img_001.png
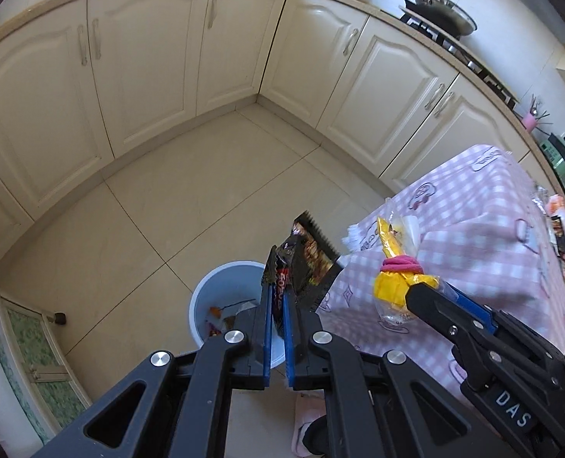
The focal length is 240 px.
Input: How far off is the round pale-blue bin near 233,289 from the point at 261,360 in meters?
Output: 0.590
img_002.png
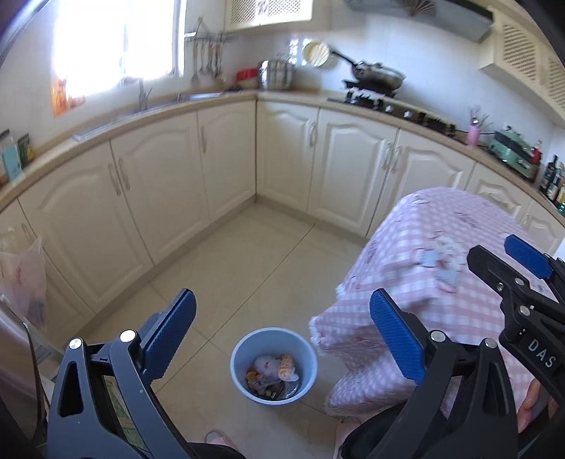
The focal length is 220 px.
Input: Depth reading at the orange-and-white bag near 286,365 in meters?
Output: 0.646
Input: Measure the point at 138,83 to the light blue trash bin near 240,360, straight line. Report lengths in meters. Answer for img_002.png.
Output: 1.524
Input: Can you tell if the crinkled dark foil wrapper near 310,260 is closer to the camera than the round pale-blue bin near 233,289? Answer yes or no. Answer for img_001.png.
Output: Yes
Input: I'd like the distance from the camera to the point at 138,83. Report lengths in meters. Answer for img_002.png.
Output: 0.873
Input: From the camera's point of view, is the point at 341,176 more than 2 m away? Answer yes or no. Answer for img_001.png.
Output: No
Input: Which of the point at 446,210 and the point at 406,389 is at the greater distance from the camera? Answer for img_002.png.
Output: point at 446,210
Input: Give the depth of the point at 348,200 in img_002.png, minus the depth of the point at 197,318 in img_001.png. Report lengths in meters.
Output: 0.679
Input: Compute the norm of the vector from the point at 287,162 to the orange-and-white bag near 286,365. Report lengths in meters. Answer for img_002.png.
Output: 1.084
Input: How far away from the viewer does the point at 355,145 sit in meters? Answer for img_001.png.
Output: 1.082
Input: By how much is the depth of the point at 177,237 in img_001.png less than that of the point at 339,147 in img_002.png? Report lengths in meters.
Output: 0.270
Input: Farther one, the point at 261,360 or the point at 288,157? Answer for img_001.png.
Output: point at 288,157
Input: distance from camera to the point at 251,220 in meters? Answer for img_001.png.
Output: 0.895
